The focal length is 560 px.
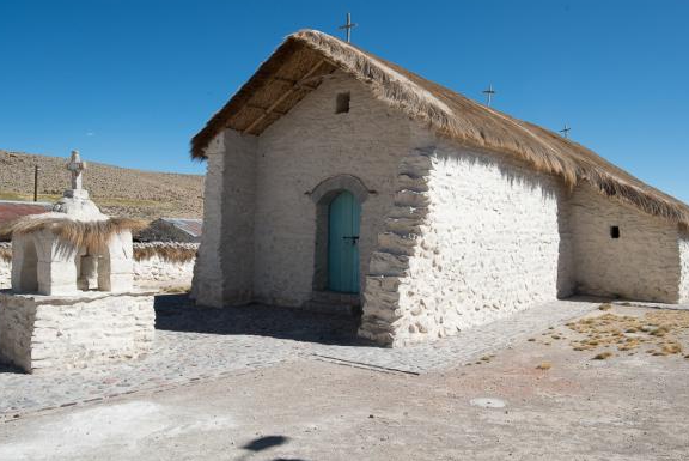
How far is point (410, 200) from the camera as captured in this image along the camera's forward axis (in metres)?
8.84

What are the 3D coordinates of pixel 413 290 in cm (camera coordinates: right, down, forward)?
(105, 91, 854)

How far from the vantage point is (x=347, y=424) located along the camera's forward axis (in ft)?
16.7

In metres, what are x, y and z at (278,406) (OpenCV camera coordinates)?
(-0.66, 1.75, 5.63)

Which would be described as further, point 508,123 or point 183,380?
point 508,123

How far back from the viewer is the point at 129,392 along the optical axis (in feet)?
19.8

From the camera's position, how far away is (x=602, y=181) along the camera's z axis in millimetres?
14023

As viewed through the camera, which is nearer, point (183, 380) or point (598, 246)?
point (183, 380)

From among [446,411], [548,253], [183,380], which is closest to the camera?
[446,411]

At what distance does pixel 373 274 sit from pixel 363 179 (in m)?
2.74

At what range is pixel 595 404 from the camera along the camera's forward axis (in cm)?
571

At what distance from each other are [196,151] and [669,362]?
9.58 m

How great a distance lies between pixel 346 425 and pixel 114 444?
1.93m

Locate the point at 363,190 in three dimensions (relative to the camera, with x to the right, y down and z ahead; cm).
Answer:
(36, -75, 1059)

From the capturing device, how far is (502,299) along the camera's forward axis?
11213 mm

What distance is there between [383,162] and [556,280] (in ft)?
20.0

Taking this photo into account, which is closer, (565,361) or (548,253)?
(565,361)

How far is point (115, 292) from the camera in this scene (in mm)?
7257

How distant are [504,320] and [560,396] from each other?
4.98 meters

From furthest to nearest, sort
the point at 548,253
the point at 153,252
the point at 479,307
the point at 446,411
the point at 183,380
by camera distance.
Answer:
the point at 153,252, the point at 548,253, the point at 479,307, the point at 183,380, the point at 446,411

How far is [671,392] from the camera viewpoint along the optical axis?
20.0 feet

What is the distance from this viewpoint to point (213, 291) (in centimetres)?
1180

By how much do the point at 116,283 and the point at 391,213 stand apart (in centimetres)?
411
